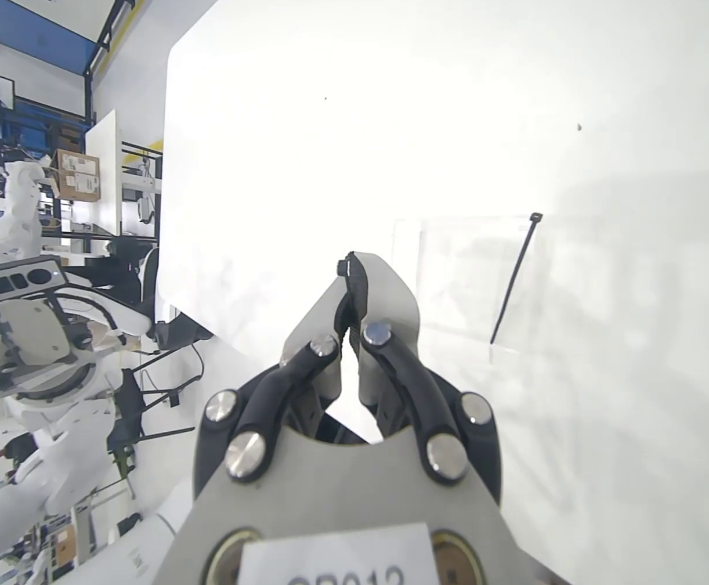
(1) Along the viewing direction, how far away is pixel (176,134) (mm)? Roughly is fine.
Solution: 536
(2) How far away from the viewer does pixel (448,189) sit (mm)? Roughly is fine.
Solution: 208
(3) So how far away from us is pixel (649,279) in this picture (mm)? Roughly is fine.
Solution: 136
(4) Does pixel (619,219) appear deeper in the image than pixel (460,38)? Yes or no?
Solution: no
